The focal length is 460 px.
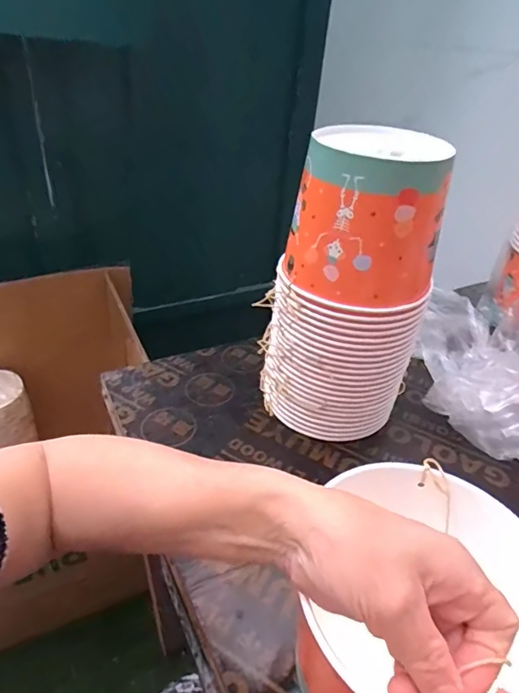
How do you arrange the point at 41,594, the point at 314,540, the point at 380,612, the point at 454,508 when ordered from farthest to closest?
the point at 41,594, the point at 454,508, the point at 314,540, the point at 380,612

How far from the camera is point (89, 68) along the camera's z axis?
2.975ft

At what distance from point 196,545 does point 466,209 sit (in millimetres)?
1648

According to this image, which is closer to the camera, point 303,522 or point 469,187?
point 303,522

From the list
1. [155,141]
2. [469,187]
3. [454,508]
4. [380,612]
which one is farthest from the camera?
[469,187]

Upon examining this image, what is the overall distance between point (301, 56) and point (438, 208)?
45.26 inches

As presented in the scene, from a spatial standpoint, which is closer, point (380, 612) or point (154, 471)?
point (380, 612)

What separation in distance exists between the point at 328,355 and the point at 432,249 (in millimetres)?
144

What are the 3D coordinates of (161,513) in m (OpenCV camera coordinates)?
(-0.061, 0.105, 0.286)

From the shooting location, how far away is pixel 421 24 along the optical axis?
128.7cm

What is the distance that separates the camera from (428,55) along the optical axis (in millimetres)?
1334

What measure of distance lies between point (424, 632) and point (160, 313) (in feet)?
4.480

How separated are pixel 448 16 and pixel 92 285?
1.230 metres

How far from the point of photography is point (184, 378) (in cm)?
61.4

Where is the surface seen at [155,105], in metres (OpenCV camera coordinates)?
(-0.264, -0.612, 1.163)

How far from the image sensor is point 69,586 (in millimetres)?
1021

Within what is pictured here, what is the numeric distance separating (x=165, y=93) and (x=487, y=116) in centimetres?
99.6

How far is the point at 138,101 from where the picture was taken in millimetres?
1095

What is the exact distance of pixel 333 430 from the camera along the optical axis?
0.540 metres

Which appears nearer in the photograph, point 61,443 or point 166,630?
point 61,443

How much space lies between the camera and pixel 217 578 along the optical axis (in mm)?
403

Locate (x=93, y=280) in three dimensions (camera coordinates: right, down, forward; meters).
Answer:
(-0.422, -0.166, 1.162)

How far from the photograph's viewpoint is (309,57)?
1.311 metres
